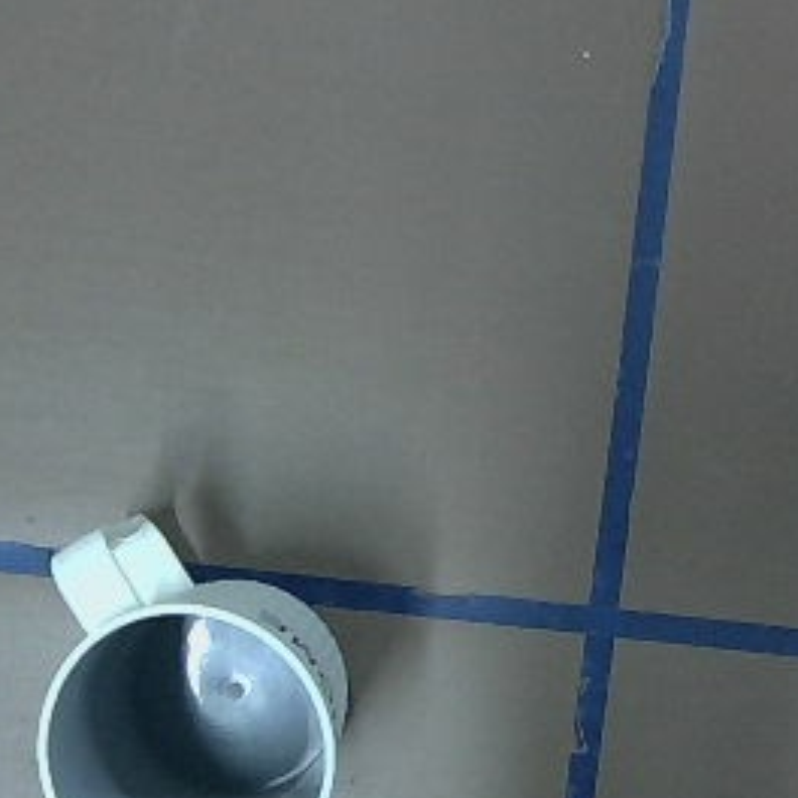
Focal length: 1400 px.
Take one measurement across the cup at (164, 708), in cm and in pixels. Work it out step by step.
Real span: about 8.2 cm
Edges: (47, 699), (342, 724)
Span in the image = sqrt((342 - 47)^2 + (724 - 699)^2) = 296 px
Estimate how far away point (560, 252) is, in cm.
46.6
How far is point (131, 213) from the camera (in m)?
0.466
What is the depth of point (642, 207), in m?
0.464
